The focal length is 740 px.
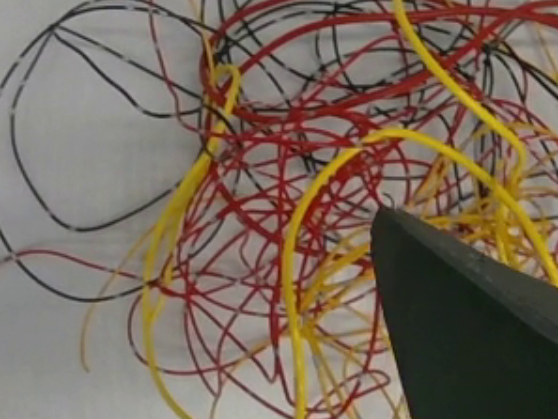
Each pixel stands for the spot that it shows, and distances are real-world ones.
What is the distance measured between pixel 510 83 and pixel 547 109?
2.0 centimetres

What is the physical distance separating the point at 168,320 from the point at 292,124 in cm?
10.2

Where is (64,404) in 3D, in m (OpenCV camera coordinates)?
(-0.095, 0.087, 0.319)

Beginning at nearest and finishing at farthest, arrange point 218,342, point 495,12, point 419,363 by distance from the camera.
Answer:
point 419,363, point 495,12, point 218,342

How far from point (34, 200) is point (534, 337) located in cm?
26.5

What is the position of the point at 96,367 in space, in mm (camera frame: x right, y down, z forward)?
(-82, 70, 320)

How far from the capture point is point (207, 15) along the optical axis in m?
0.328

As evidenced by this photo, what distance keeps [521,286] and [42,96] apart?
0.857 ft

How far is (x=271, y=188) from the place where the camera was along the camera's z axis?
32.7 cm

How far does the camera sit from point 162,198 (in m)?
0.324

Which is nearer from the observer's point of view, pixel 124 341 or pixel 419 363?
pixel 419 363

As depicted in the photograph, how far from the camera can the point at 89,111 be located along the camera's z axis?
32.1 cm

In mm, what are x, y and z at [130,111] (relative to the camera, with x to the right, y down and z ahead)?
(-68, -43, 323)

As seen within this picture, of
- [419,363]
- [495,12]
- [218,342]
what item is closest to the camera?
[419,363]

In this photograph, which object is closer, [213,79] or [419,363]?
[419,363]

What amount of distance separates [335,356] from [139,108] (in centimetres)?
13.9

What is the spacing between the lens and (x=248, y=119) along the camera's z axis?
324mm

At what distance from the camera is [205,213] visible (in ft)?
1.066

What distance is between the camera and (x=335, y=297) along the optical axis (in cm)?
33.1

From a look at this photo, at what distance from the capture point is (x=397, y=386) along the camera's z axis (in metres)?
0.336

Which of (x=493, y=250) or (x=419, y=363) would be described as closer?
(x=419, y=363)

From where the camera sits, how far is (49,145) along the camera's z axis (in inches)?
12.55
